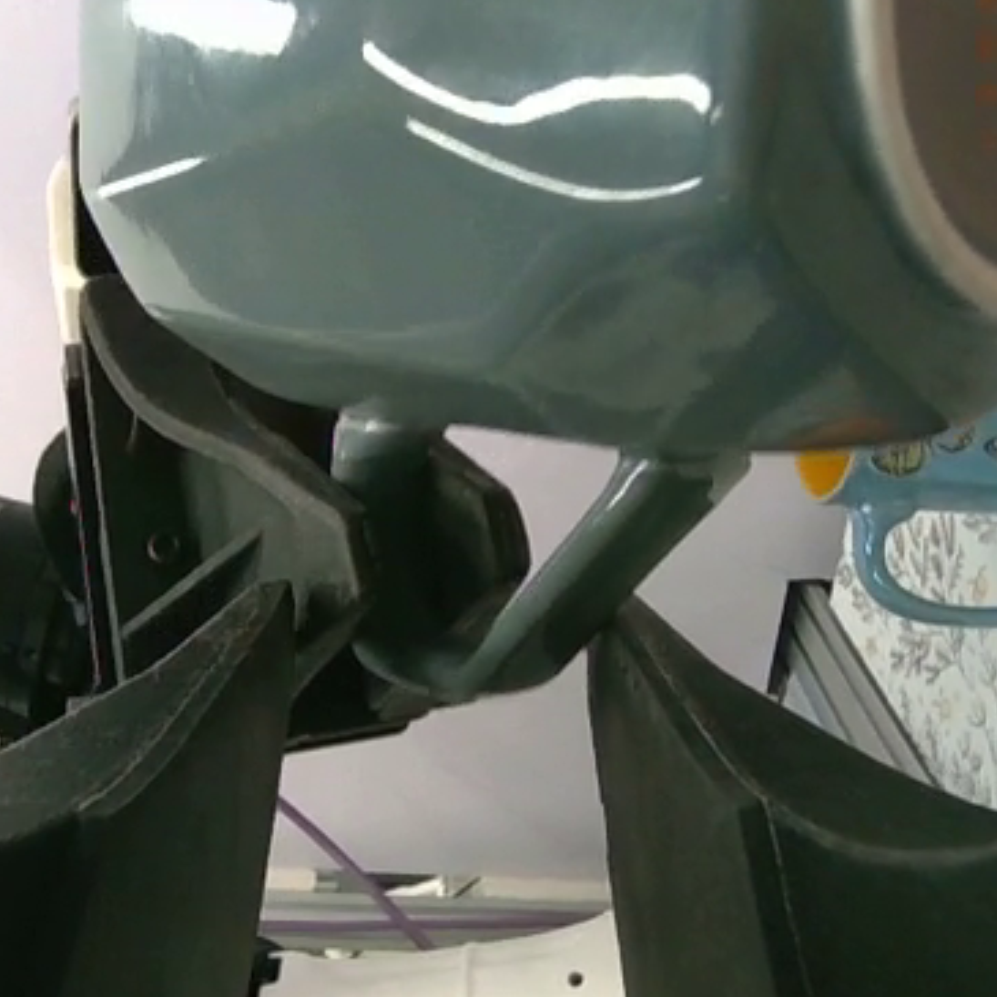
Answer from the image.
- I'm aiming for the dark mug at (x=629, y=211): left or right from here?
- right
